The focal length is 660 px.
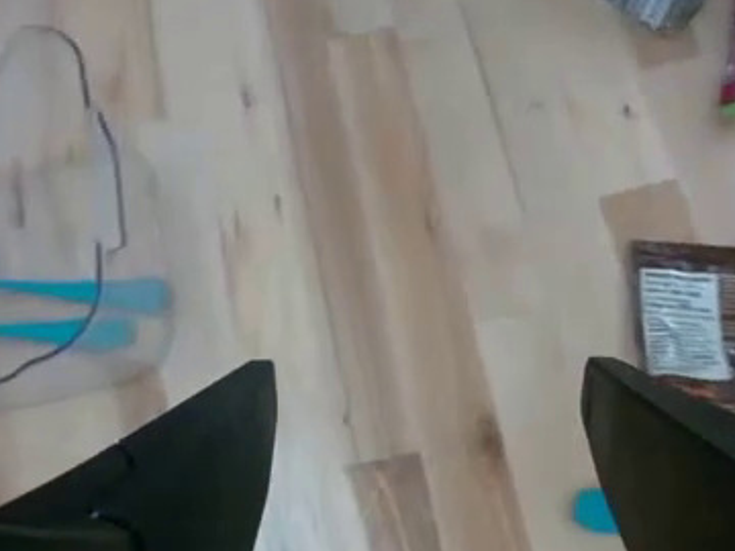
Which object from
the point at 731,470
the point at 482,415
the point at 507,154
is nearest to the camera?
the point at 731,470

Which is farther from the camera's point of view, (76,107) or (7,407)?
(76,107)

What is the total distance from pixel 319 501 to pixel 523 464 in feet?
0.353

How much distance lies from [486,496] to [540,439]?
0.132 ft

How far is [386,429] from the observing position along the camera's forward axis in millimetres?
352

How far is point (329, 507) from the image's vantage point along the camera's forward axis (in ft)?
1.128

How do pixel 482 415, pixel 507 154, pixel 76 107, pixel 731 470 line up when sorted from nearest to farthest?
pixel 731 470 < pixel 482 415 < pixel 507 154 < pixel 76 107

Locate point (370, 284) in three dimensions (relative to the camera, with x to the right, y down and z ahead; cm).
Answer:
(0.2, 0.5, 37.6)

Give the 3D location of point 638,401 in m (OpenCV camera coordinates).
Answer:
(0.036, 0.017, 0.088)

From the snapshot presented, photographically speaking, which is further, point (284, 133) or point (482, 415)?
point (284, 133)

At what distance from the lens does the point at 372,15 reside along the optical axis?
42.9 centimetres

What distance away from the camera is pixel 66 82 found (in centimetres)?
44.1

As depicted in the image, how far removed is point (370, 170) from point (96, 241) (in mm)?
171

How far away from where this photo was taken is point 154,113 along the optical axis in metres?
0.426

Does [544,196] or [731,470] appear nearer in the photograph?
[731,470]

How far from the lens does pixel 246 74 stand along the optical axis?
1.401ft

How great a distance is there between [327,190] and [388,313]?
0.084 meters

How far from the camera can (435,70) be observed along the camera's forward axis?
1.351 ft

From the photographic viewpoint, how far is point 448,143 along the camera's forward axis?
0.396 metres

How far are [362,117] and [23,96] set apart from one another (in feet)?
0.753

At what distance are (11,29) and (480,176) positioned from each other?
0.341m

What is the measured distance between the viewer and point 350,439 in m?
0.353

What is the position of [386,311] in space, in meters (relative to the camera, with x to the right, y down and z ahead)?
(0.011, 0.020, 0.371)
